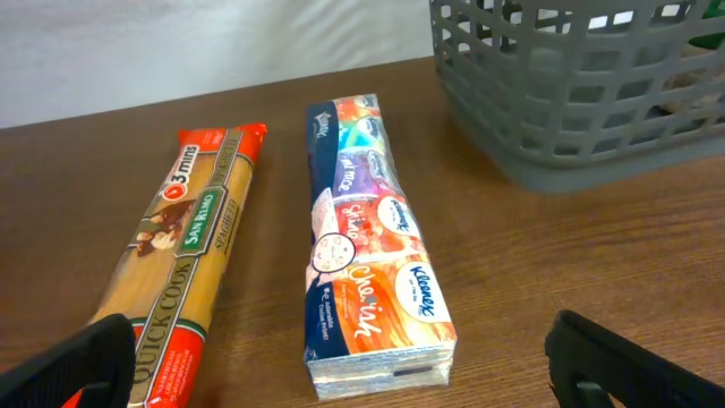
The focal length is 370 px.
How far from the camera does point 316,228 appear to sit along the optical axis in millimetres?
231

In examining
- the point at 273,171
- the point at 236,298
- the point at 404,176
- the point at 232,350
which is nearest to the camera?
the point at 232,350

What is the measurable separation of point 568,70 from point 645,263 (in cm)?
14.6

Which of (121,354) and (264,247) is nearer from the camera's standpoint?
(121,354)

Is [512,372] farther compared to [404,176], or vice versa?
[404,176]

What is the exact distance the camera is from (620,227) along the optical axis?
0.924ft

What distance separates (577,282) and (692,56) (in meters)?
0.159

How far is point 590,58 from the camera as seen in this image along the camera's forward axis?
22.3 centimetres

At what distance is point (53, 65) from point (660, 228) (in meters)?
0.710

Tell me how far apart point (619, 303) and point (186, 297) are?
277mm

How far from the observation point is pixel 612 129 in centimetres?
26.2

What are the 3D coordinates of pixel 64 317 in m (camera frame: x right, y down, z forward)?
(-0.222, 0.084, 0.270)

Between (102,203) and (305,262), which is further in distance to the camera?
(102,203)

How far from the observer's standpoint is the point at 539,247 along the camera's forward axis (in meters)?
0.275

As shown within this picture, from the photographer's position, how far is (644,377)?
0.064m

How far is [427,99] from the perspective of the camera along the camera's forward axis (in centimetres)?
46.8

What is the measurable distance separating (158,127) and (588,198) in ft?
1.656

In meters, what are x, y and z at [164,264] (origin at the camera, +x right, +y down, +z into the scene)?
(-0.138, 0.041, 0.255)

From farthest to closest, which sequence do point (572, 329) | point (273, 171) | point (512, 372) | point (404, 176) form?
point (273, 171), point (404, 176), point (512, 372), point (572, 329)

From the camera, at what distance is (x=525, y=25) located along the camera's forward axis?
22.8cm

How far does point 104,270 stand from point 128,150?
205 millimetres

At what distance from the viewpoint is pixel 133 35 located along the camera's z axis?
0.486m

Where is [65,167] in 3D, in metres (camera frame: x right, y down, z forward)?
(-0.356, -0.045, 0.434)
